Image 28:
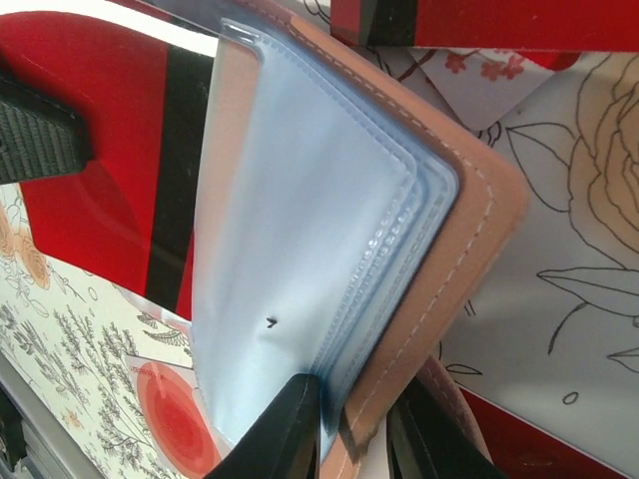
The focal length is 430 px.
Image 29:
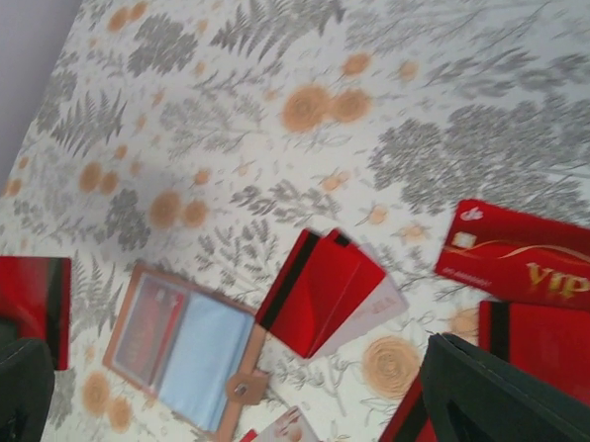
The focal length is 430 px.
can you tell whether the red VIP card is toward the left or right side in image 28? right
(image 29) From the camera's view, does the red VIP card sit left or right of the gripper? right
